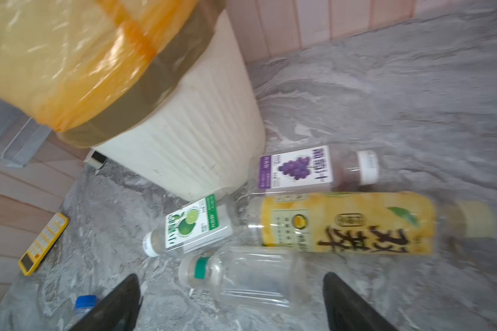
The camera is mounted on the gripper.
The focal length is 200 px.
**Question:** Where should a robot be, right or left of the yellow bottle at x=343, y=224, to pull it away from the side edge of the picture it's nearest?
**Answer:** left

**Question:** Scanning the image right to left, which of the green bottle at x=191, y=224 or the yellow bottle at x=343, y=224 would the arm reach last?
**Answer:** the green bottle

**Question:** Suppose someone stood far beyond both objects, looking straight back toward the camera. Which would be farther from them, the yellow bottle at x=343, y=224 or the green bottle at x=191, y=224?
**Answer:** the yellow bottle

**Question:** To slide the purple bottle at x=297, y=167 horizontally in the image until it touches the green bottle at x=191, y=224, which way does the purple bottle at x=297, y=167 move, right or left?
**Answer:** left

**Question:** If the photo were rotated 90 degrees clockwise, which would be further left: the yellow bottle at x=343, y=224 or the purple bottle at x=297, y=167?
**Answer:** the yellow bottle

